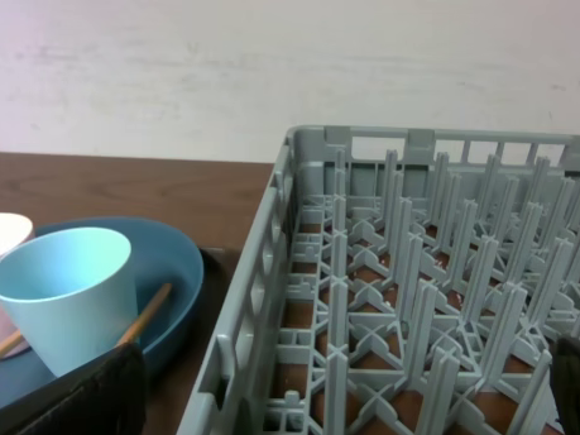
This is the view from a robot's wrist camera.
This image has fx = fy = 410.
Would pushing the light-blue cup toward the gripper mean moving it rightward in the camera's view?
Yes
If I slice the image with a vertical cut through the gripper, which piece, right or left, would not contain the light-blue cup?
Right
